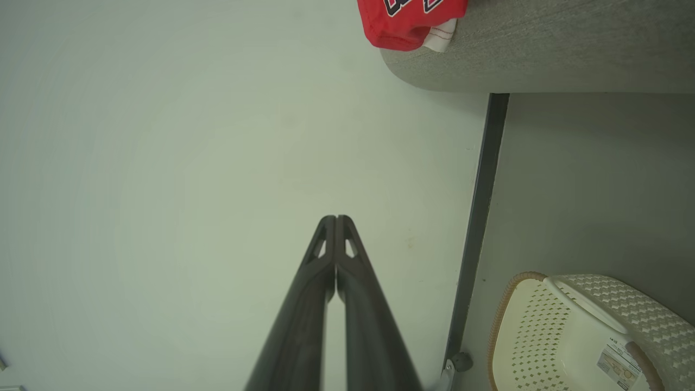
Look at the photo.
which farther the basket located at (575, 336) or the surface at (62, 362) = surface at (62, 362)
which farther the surface at (288, 253) or the surface at (222, 133) = surface at (288, 253)
distance camera to the surface at (392, 132) (centimetres) = 53.7
the surface at (419, 190) distance from lens (centimetres) = 60.4
depth to the surface at (482, 175) (centimetres) = 61.1
Euclidean the basket located at (575, 336)–the surface at (482, 175) (centimetres) = 36.2
depth reading for the surface at (64, 267) (centimetres) = 52.7
the surface at (222, 133) to the surface at (419, 190) dist (centimetres) = 42.3
